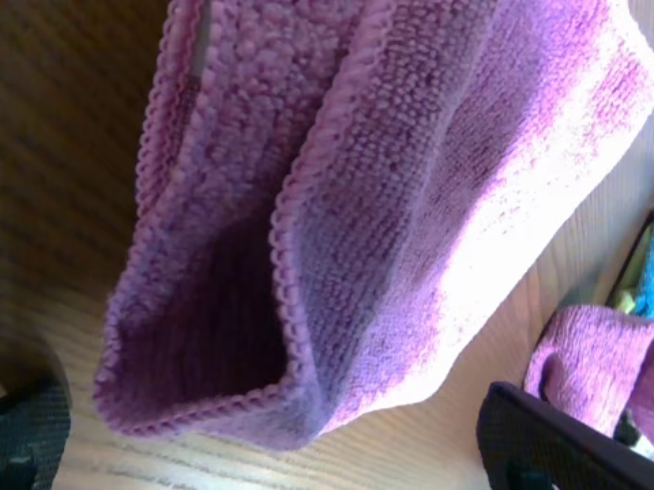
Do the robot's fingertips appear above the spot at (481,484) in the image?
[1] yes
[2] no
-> 1
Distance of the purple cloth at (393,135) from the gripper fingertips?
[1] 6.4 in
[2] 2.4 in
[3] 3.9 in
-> 2
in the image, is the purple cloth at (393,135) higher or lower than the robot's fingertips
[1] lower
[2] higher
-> 2
